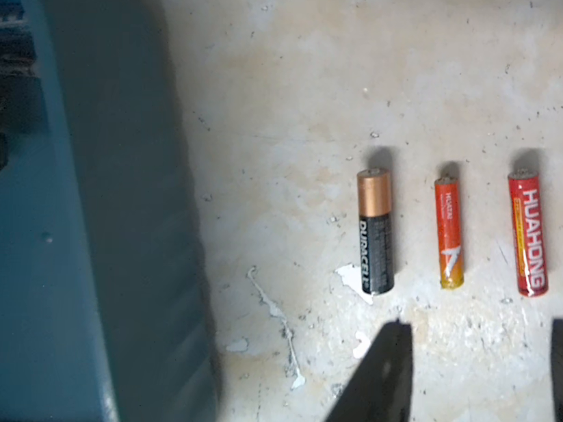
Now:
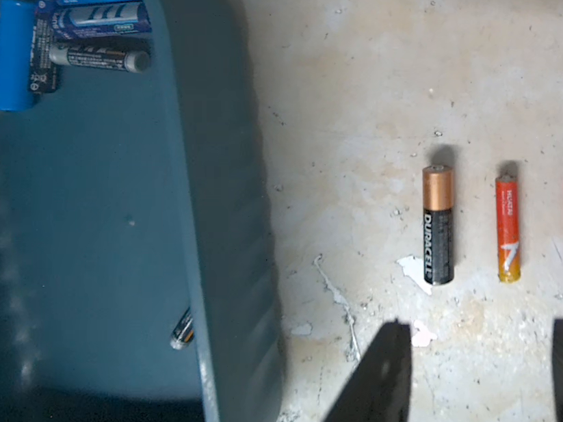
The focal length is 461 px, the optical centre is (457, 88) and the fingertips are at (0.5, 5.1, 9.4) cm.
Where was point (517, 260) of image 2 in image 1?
[459, 265]
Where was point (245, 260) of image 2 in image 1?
[167, 275]
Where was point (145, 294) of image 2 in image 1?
[64, 315]
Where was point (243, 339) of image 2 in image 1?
[163, 359]
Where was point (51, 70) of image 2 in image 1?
out of view
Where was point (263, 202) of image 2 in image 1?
[189, 212]
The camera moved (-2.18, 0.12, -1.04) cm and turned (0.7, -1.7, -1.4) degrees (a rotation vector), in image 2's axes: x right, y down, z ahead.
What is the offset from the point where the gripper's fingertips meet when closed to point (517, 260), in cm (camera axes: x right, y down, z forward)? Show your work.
Match in image 1: (459, 265)
Lens distortion: small
Corrected for the turn = (459, 265) rotated by (-0.7, 1.7, 1.4) degrees = (468, 272)
Disparity in x = 468 - 517 = -49 px
Pixels from centre = 468 - 457 = 11 px
Depth = (focal length · move right - pixels from centre · move ahead) / disparity = (461 · (-2.18) - 11 · (-1.04)) / (-49) = (-1004.98 - (-11.44)) / (-49) = -993.54 / (-49) = 20.3 cm
Right of the camera ≈ 2.6 cm
Down from the camera ≈ 7.0 cm
From the fingertips = (right, down, depth) - fingertips = (2.6, 7.0, 20.3) - (0.5, 5.1, 9.4) = (2.1, 1.9, 10.9) cm
Between the fingers? no
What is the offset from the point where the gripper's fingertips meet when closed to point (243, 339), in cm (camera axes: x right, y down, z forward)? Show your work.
Match in image 1: (163, 359)
Lens distortion: small
Corrected for the turn = (163, 359) rotated by (-0.7, 1.7, 1.4) degrees = (173, 354)
Disparity in x = 173 - 243 = -70 px
Pixels from centre = 173 - 457 = -284 px
Depth = (focal length · move right - pixels from centre · move ahead) / disparity = (461 · (-2.18) - (-284) · (-1.04)) / (-70) = (-1004.98 - 295.36) / (-70) = -1300.34 / (-70) = 18.6 cm
Right of the camera ≈ -8.7 cm
Down from the camera ≈ 9.5 cm
From the fingertips = (right, down, depth) - fingertips = (-8.7, 9.5, 18.6) - (0.5, 5.1, 9.4) = (-9.2, 4.4, 9.2) cm
Between the fingers? no
